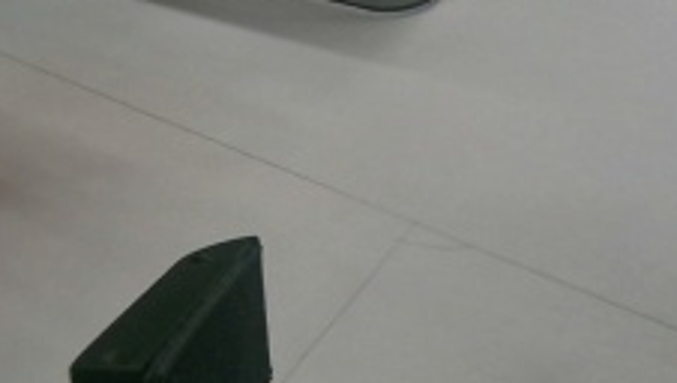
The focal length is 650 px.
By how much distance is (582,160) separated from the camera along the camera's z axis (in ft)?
0.594

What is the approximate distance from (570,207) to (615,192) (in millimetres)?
14

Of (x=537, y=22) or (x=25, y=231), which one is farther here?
(x=537, y=22)

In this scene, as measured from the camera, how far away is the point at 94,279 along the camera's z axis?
190 millimetres

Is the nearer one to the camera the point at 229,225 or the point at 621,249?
the point at 621,249

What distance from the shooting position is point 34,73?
27.4cm

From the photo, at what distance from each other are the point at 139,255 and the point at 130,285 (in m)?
0.010

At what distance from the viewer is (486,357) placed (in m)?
0.144

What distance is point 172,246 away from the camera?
0.192 meters

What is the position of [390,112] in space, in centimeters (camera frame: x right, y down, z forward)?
(1.8, -2.5, 21.4)

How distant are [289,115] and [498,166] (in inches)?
2.92

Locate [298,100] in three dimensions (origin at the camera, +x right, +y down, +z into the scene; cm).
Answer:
(-1.3, -3.1, 22.9)

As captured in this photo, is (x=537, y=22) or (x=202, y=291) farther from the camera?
(x=537, y=22)

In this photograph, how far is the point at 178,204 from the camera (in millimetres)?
204

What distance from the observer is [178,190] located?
0.208 meters

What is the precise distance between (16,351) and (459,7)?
184 mm

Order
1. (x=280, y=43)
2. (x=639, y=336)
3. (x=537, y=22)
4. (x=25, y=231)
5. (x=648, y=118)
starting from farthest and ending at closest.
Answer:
(x=280, y=43) → (x=537, y=22) → (x=25, y=231) → (x=648, y=118) → (x=639, y=336)

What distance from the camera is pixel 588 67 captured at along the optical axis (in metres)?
0.210

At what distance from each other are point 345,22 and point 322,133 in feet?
0.210

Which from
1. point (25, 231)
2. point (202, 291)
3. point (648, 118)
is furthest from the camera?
point (25, 231)

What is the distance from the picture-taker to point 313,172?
0.201 m

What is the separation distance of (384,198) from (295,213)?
26 millimetres

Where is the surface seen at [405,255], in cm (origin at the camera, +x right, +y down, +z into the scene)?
(1.8, 1.7, 17.1)
